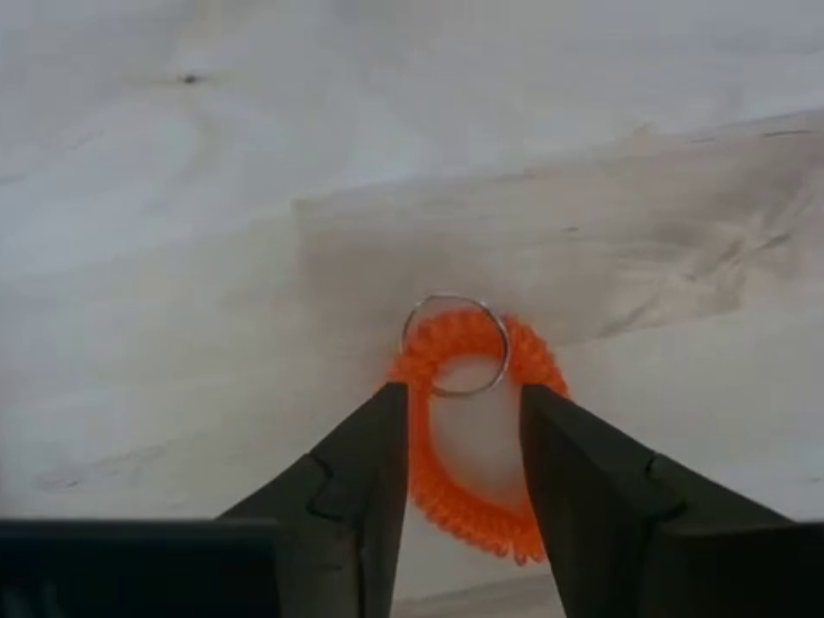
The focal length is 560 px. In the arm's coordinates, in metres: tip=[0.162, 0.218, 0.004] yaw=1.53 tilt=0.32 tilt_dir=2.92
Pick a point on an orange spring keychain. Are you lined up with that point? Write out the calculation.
Orange spring keychain: pixel (460, 333)
Spot straight below the gripper: (454, 391)
Error right in the image ≈ 0.001 m
Error up in the image ≈ 0.014 m
Image right, in the arm's axes = (cos(yaw), sin(yaw)) = (cos(1.53), sin(1.53)) = (0.041, 0.999)
Image up, in the arm's axes = (-sin(yaw), cos(yaw)) = (-0.999, 0.041)
Move = error right × image right + error up × image up = 0.001 × (0.041, 0.999) + 0.014 × (-0.999, 0.041) = (-0.014, 0.002) m
Target = tip + move = (0.162, 0.218) + (-0.014, 0.002) = (0.148, 0.220) m
Distance to move = √((-0.014)² + 0.002²) = 0.014 m
Lined up (within 0.02 m)? 0.014 < 0.02, so yes
